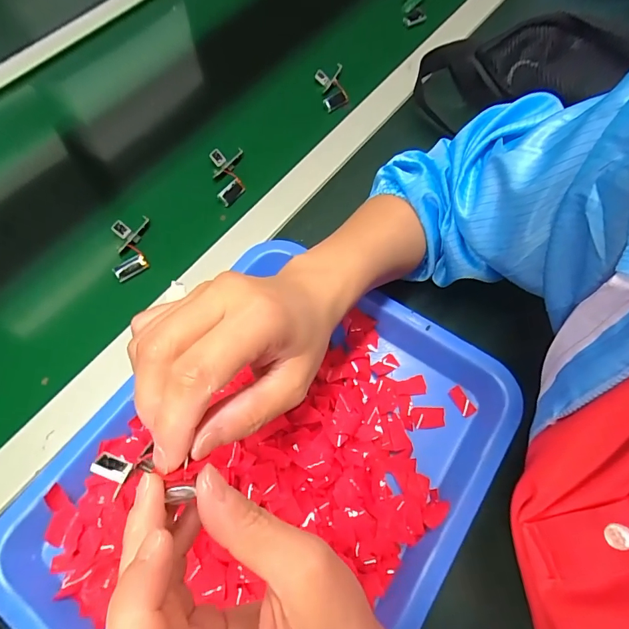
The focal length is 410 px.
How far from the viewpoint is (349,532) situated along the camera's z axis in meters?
0.29

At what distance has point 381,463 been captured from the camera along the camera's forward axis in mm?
315

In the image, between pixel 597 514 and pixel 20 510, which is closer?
pixel 597 514

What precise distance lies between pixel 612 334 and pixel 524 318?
15.4 centimetres

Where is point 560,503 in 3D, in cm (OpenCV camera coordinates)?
(13.3, 10.2, 22.3)

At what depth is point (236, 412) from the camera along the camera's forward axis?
0.17 m

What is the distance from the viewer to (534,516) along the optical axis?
0.770ft

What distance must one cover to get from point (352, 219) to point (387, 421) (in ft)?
0.53

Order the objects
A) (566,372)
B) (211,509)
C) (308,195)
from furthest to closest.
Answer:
(308,195) > (566,372) > (211,509)

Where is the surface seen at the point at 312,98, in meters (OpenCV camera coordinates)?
(-0.002, -0.287, 0.547)

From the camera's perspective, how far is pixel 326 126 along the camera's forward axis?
527mm

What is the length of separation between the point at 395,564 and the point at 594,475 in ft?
0.48

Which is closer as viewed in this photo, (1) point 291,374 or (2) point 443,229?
(1) point 291,374

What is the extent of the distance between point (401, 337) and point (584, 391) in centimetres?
15.2

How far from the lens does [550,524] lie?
225mm

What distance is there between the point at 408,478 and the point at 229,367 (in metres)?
0.21

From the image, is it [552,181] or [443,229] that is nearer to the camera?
[552,181]

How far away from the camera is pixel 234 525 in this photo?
0.15m

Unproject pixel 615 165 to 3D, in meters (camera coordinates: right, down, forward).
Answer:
(0.155, -0.077, 0.213)

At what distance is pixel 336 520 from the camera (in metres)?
0.29

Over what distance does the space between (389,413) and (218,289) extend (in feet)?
0.67

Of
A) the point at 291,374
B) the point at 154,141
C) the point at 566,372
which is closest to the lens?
the point at 291,374

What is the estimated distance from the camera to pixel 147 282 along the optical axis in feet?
5.23
